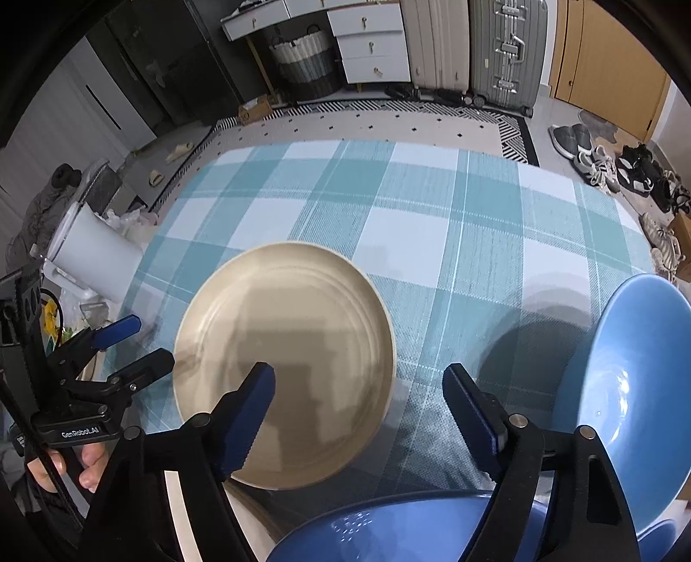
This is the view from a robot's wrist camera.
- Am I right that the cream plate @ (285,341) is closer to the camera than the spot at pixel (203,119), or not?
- yes
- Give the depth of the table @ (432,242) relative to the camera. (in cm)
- 21.1 cm
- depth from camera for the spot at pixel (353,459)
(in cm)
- 13.7 cm
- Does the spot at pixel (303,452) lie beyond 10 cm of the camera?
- yes
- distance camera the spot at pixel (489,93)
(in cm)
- 86.7 cm
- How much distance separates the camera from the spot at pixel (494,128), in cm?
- 87.1 cm
